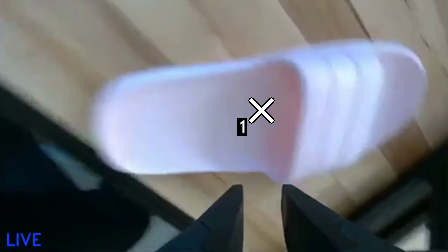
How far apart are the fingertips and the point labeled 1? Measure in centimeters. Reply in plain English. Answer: Distance is 10.9cm.
